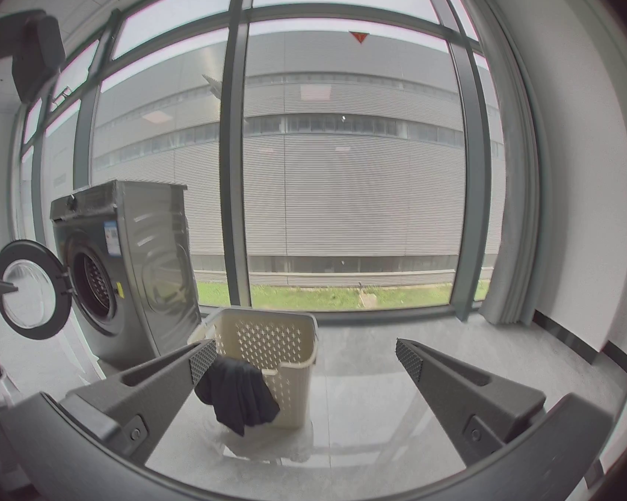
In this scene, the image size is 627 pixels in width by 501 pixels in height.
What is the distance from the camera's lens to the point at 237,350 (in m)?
0.718

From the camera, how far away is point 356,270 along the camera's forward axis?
1.159 m

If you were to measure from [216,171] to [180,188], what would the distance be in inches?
12.32

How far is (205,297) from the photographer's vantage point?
3.839 ft

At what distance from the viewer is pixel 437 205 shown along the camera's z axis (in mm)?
1068

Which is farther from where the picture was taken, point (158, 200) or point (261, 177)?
point (261, 177)

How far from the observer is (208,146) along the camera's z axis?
94.5cm

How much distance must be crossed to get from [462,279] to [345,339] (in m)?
0.891

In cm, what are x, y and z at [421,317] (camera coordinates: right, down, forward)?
(73.4, 45.4, 118.7)

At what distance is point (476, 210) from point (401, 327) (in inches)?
34.31

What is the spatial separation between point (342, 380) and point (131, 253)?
961 mm

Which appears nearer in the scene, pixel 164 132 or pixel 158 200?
pixel 158 200

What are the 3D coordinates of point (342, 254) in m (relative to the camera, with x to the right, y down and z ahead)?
(0.173, 0.027, 1.126)

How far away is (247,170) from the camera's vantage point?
3.214 feet

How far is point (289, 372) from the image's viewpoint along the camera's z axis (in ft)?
1.465

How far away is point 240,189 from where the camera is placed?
970mm

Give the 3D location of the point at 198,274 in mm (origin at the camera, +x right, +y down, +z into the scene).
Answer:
(-748, 160, 1127)

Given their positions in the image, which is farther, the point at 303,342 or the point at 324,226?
the point at 324,226

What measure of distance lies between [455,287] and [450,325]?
0.276 meters

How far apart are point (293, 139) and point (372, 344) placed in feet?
3.959

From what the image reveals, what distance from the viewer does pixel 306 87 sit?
86.1 centimetres
